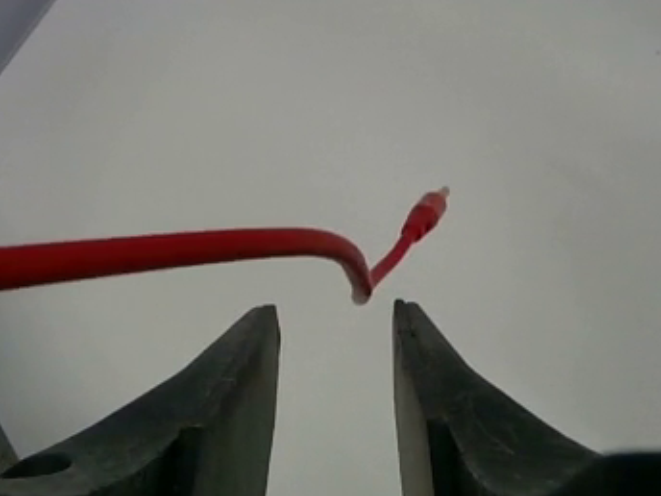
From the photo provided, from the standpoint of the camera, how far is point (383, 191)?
1.142ft

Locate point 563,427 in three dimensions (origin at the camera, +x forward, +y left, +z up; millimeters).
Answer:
(268, -83, -64)

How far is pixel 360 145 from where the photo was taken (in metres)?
0.36

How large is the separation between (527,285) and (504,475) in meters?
0.23

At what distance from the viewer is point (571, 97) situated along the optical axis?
31.3 centimetres

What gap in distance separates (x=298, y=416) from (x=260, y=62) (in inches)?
8.02

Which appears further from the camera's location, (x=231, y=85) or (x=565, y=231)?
(x=231, y=85)

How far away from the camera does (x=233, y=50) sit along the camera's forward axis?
444mm

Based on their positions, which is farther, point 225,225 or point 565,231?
point 225,225

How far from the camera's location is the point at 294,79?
40.6 centimetres

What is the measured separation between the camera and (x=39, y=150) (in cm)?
51.4

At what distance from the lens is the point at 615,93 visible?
30.2 centimetres

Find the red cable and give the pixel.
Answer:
(31,268)

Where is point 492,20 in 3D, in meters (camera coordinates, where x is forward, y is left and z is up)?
(0.350, -0.076, 0.107)

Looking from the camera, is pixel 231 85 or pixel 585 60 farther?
pixel 231 85

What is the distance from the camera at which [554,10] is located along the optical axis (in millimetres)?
333

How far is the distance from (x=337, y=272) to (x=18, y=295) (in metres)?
0.23

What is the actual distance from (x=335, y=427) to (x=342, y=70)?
0.596ft
